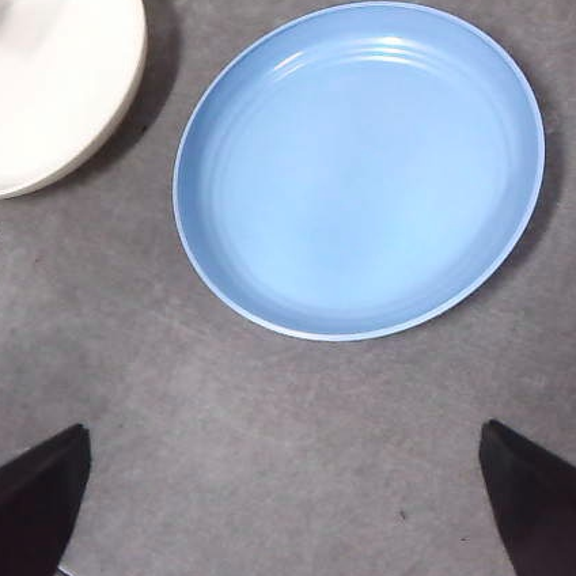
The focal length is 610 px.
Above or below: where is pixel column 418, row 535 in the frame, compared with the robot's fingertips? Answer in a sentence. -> Pixel column 418, row 535 appears below the robot's fingertips in the frame.
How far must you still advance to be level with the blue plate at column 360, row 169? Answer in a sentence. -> Counting only the direction the gripper points, the blue plate at column 360, row 169 is ahead of the jaw tips by 25.0 centimetres.
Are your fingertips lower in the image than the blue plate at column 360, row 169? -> Yes.
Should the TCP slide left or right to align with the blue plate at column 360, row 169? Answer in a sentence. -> The blue plate at column 360, row 169 lies to the gripper's right.
